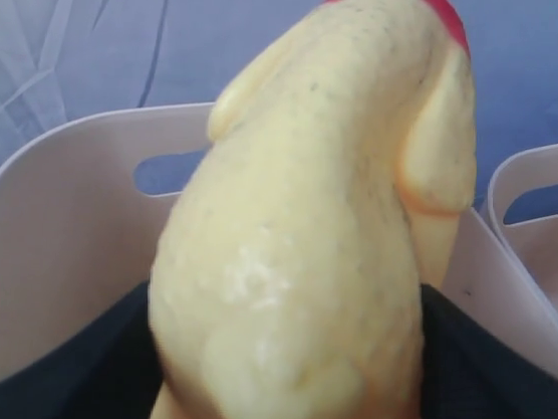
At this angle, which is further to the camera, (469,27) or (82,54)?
(469,27)

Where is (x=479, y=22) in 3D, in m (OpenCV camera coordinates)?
(0.167, -0.156, 0.407)

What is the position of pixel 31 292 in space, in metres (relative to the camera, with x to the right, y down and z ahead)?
(-0.093, 0.031, 0.191)

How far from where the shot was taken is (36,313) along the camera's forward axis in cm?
19.4

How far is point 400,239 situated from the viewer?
0.101 meters

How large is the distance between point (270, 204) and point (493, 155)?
0.501 metres

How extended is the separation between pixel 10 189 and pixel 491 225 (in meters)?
0.181

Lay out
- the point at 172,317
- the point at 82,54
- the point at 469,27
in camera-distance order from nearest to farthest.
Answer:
the point at 172,317 → the point at 82,54 → the point at 469,27

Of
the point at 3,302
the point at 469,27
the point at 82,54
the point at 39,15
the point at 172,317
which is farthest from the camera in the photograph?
the point at 469,27

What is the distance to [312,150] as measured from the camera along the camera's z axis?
9.3 centimetres

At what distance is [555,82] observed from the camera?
467 mm

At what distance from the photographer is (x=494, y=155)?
1.728ft

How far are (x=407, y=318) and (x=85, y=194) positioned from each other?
170mm

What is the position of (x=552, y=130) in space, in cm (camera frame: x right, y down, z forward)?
(28.4, -8.3, 51.2)

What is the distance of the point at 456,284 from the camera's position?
200 millimetres

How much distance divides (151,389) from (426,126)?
0.089 meters

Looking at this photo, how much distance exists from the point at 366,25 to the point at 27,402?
10.2 centimetres

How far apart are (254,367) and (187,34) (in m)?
0.323

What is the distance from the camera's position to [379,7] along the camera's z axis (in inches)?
4.93

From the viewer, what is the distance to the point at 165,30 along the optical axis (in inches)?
13.73

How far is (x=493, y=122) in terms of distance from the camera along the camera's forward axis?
492mm

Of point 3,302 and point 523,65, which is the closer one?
point 3,302

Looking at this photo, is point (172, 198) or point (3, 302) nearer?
point (3, 302)
